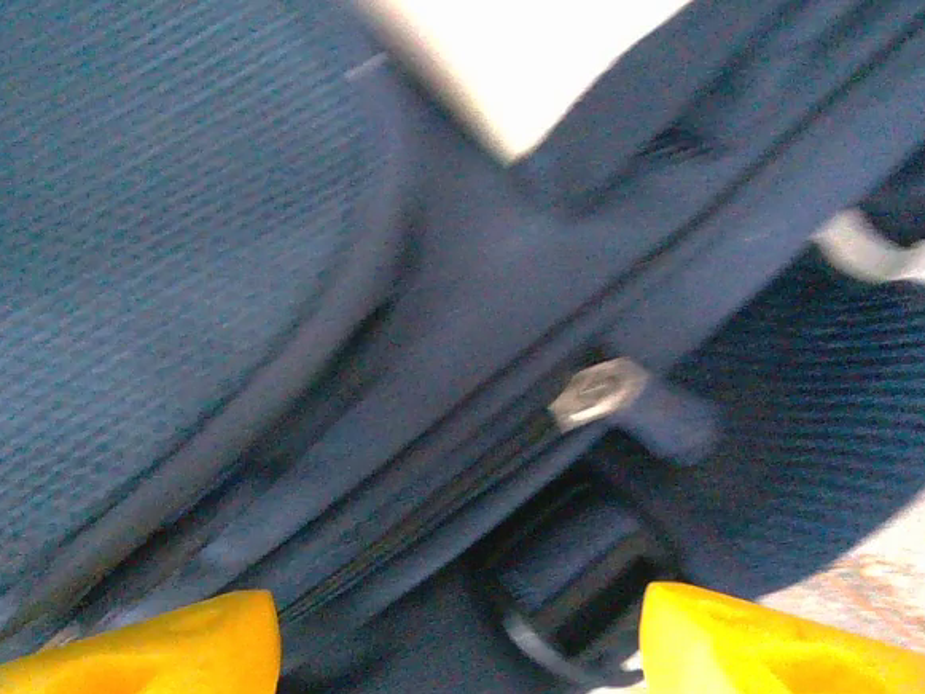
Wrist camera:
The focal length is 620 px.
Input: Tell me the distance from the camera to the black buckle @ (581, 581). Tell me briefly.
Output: About 119 mm.
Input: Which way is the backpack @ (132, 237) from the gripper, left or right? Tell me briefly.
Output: Looks like left.
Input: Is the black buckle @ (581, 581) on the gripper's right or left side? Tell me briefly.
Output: Going by the photo, right.
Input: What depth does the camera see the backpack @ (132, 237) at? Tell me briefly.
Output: 68 mm or so.
